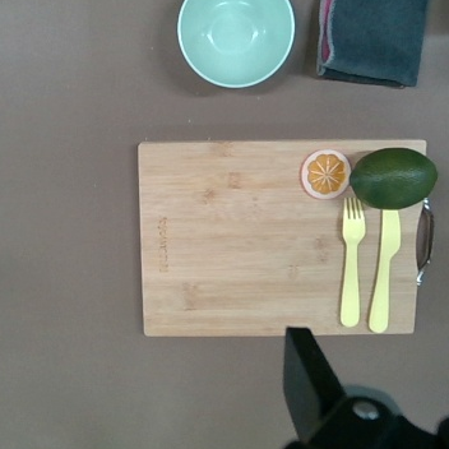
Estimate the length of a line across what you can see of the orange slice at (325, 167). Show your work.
True size ≈ 5.6 cm
Opposite edges: (325, 149), (325, 198)
Apparent size = 198 − 149 = 49 px
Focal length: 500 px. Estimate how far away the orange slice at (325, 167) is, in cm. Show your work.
Depth = focal length × true size / apparent size = 500 × 5.6 / 49 = 57.1 cm
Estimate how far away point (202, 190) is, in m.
0.57
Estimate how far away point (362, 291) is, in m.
0.59
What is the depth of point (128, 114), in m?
0.58
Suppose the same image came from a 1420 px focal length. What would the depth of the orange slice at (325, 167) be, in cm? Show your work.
Depth = focal length × true size / apparent size = 1420 × 5.6 / 49 = 162.3 cm
